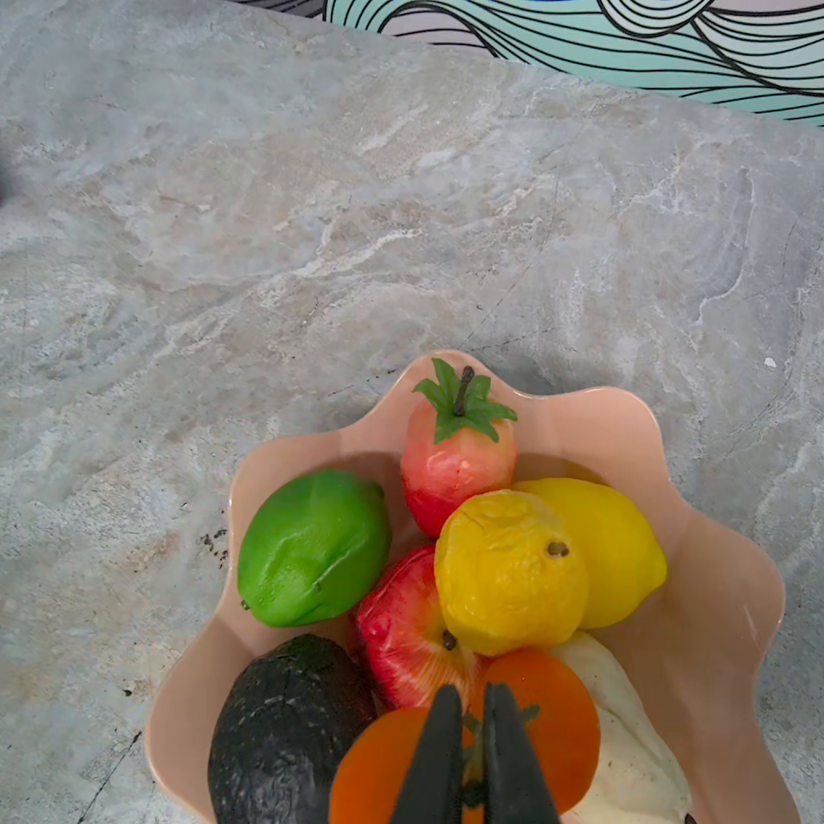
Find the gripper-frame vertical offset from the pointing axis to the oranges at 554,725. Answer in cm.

5.9 cm down.

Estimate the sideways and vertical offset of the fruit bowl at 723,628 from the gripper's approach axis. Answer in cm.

11.8 cm right; 9.1 cm down.

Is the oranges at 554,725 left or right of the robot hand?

Right.

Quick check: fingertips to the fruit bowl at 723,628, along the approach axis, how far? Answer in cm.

10.1 cm.

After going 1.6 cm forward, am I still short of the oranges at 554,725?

Yes.

